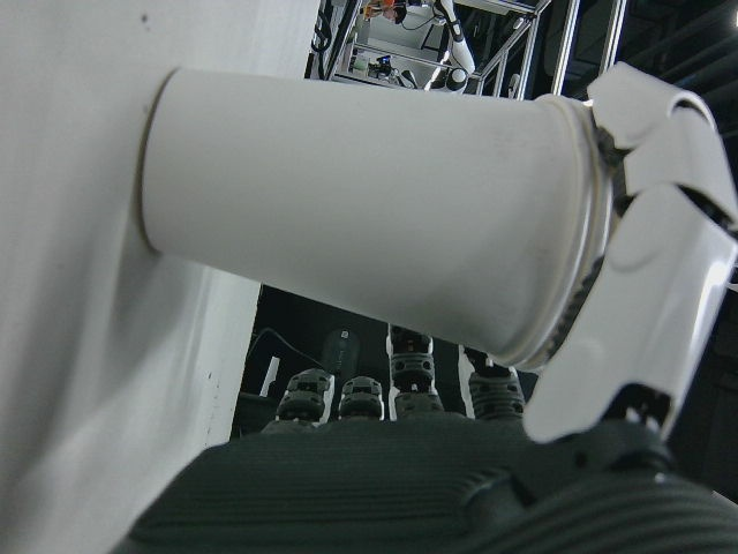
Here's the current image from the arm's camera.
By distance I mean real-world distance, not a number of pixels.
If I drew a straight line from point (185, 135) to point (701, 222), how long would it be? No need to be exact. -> A straight line from point (185, 135) to point (701, 222) would be 4 in long.
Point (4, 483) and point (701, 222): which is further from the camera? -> Seen from the camera, of point (4, 483) and point (701, 222) the further one is point (4, 483).
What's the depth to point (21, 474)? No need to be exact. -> Point (21, 474) is at a depth of 4 in.
